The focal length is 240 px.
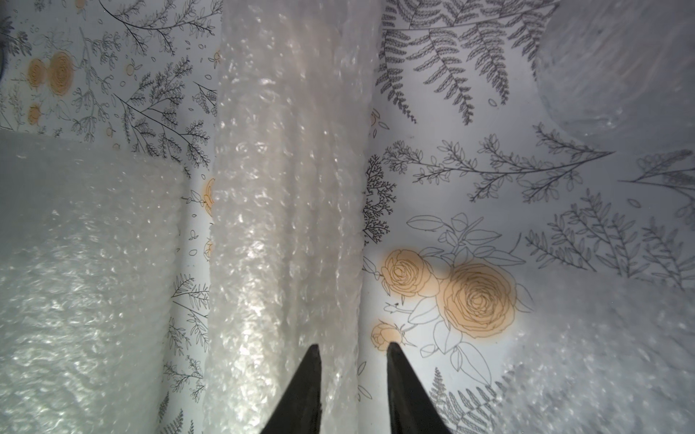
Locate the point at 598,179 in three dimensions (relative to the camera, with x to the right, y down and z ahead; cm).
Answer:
(12.2, -1.8, 12.0)

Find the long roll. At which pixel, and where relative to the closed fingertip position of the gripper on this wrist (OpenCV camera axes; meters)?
(286,188), offset (-0.029, -0.064, 0.014)

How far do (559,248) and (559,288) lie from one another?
0.76 inches

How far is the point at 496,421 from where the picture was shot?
134 mm

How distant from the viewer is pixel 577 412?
123 millimetres

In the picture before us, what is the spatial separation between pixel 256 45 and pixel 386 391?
187 millimetres

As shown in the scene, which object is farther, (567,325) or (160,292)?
(160,292)

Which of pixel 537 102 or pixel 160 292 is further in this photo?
pixel 160 292

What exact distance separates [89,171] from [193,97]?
0.088 metres

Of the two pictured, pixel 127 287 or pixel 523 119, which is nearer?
pixel 523 119

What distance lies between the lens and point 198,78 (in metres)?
0.189

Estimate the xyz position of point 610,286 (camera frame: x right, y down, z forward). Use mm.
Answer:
(127, 31, 119)

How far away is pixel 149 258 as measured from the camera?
0.533 ft

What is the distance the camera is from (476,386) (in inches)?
5.38

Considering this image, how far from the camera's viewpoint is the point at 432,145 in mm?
141

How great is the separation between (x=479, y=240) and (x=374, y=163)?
0.073 m

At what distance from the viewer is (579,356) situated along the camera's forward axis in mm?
123

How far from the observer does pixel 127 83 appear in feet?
0.692
